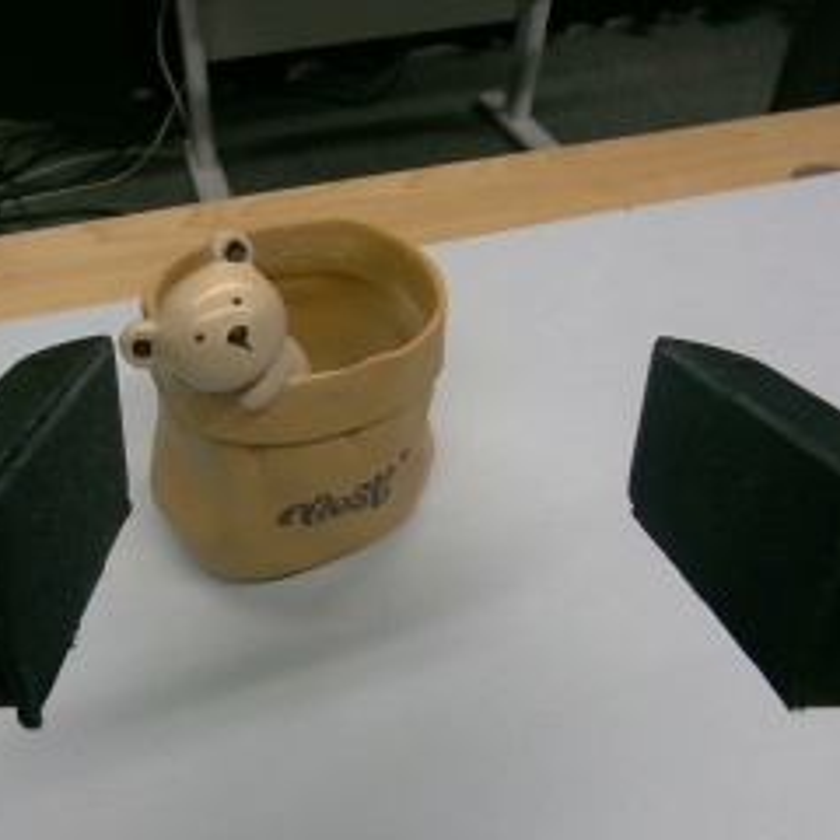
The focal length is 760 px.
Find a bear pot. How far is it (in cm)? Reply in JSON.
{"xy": [302, 411], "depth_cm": 18.0}
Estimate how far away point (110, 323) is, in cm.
31.2
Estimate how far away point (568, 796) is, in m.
0.185
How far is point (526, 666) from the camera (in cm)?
20.9
